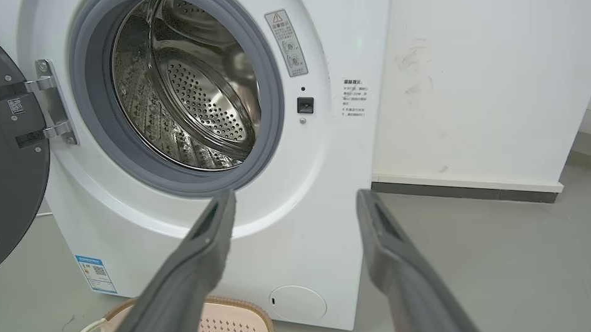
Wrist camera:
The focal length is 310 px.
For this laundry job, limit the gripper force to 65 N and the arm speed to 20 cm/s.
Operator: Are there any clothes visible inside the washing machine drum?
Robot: No, the part of the drum in view looks empty.
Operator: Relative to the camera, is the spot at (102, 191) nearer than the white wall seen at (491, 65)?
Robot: Yes
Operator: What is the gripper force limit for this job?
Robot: 65 N
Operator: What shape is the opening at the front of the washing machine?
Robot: Round
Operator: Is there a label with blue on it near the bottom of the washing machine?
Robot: Yes, there is a blue and white label near the bottom left of the machine.
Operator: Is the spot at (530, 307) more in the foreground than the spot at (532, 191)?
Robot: Yes
